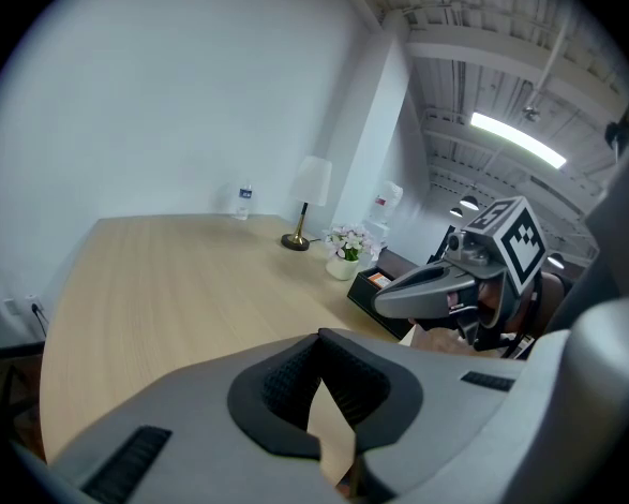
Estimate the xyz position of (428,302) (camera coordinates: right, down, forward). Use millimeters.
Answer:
(103, 46, 125)

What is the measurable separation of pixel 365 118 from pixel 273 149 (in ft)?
2.157

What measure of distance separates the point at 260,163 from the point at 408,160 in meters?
2.800

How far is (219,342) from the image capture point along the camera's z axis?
233 mm

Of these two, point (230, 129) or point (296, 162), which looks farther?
point (296, 162)

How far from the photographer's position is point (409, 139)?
2.122 metres

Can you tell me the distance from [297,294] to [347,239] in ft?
0.754

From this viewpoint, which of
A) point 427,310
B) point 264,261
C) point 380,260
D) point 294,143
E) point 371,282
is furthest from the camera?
point 380,260

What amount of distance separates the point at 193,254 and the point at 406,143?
3057 millimetres

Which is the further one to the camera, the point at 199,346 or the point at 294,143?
the point at 294,143

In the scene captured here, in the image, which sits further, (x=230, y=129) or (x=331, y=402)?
(x=230, y=129)

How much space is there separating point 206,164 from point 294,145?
0.528 metres

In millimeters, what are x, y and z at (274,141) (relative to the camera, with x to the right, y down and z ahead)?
(-224, -625, 794)

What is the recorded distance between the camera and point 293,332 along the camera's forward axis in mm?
308

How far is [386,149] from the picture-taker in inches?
47.80

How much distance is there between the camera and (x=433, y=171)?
3554 mm

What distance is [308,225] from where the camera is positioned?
1.308 metres

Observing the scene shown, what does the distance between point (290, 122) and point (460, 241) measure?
1031 millimetres

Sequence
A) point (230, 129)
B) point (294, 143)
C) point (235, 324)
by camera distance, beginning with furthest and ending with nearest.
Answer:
point (294, 143) → point (230, 129) → point (235, 324)

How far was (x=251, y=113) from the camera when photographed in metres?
0.625

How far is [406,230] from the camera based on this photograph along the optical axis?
411.7 cm

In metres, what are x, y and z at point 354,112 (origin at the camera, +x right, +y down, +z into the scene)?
(0.275, -0.981, 0.906)

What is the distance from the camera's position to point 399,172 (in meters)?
2.351
